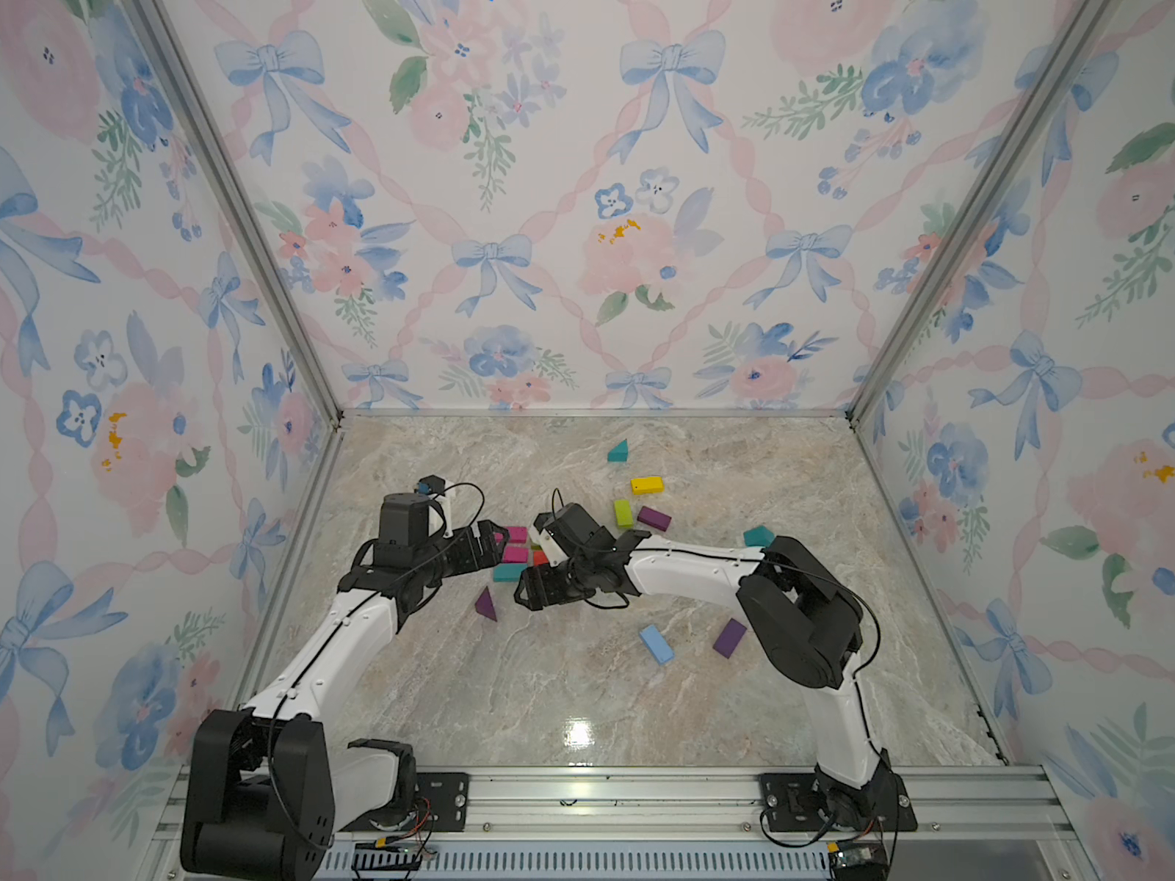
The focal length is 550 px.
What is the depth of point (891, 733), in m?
0.822
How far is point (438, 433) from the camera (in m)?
1.196
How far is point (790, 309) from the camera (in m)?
1.066
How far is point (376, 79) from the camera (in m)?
0.777
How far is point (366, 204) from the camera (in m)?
0.912
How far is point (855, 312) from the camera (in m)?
1.071
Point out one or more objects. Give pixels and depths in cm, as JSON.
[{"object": "purple triangular block", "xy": [485, 604], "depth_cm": 92.6}, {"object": "yellow small block", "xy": [640, 487], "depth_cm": 110.1}, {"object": "purple rectangular block", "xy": [728, 640], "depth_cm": 90.4}, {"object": "dark purple small block", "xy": [660, 520], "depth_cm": 105.7}]
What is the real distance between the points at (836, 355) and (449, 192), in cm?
82.7
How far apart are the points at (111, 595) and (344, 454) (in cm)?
55.4
